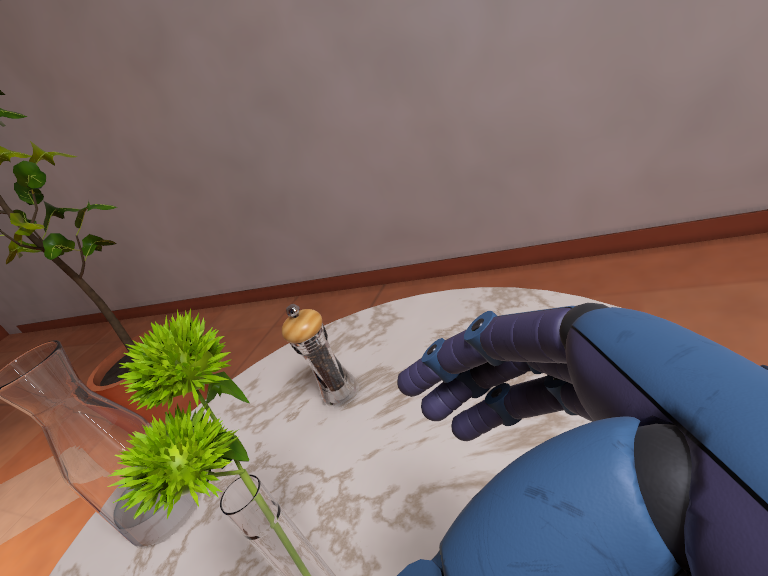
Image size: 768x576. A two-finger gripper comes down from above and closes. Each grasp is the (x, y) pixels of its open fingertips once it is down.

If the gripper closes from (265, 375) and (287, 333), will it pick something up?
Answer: No

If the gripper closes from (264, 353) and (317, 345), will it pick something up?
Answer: No

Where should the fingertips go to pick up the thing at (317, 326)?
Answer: [[275, 334], [329, 322]]

